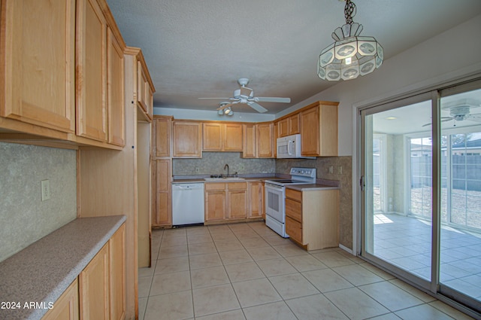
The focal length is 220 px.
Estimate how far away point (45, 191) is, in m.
1.36
